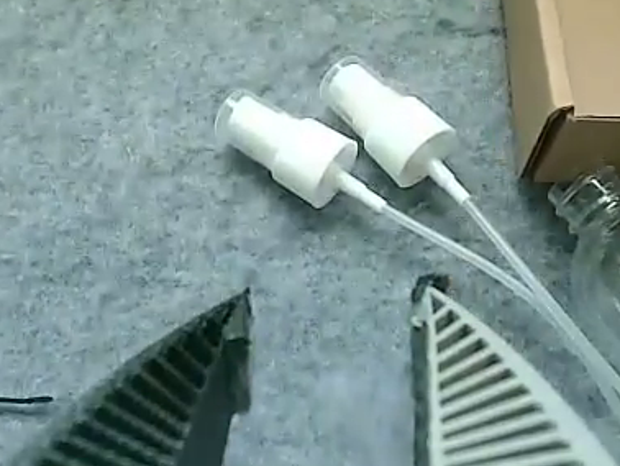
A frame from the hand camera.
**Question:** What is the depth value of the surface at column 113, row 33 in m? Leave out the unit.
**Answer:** 0.260

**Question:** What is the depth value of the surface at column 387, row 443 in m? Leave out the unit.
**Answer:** 0.206

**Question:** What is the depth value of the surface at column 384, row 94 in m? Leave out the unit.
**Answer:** 0.226

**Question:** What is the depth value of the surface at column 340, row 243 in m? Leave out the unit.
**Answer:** 0.227

